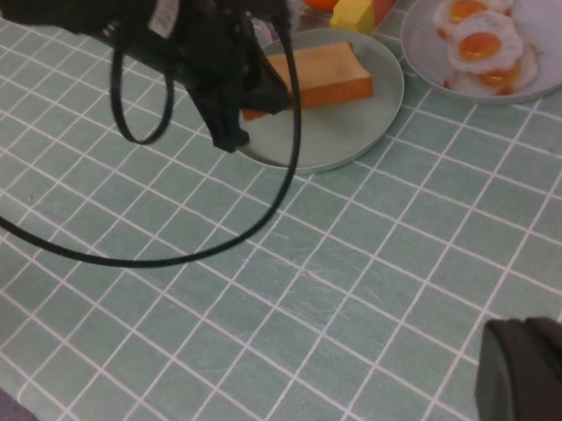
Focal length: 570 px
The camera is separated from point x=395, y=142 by 21 in.
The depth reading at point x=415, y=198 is 20 in.
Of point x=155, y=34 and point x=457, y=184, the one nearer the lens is point x=155, y=34.
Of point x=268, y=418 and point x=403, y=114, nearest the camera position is point x=268, y=418.
